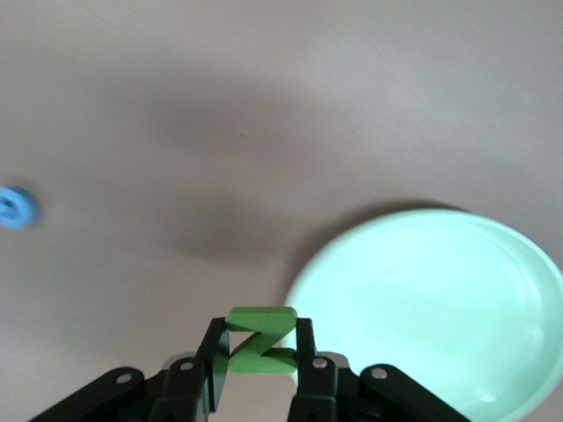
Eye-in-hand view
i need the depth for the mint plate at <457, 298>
about 251 mm
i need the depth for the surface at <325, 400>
about 91 mm
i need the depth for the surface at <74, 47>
about 224 mm
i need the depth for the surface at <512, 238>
about 219 mm
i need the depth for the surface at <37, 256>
about 277 mm
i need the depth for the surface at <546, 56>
about 201 mm
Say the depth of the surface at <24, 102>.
about 239 mm
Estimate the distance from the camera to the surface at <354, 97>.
about 218 mm
